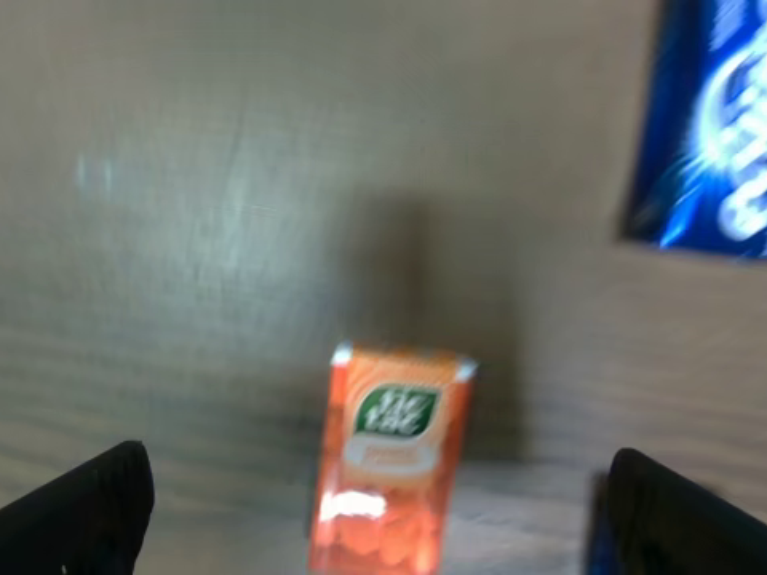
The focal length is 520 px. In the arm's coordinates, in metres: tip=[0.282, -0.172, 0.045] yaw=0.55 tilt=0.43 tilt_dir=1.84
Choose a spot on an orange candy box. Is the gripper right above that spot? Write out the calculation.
Orange candy box: at (393, 456)
Spot straight below the gripper: (359, 416)
Offset right in the image ~ 0.009 m
Offset up in the image ~ -0.010 m
Image right, in the arm's axes = (cos(yaw), sin(yaw)) = (cos(0.55), sin(0.55)) = (0.853, 0.523)
Image up, in the arm's axes = (-sin(yaw), cos(yaw)) = (-0.523, 0.853)
Move = offset right * image right + offset up * image up = 0.009 * (0.853, 0.523) + (-0.010) * (-0.523, 0.853) = (0.013, -0.004) m
Target = tip + move = (0.282, -0.172) + (0.013, -0.004) = (0.295, -0.176) m
Distance to move = sqrt(0.013**2 + (-0.004)**2) = 0.014 m
Lined up (within 0.02 m)? 0.014 < 0.02, so yes
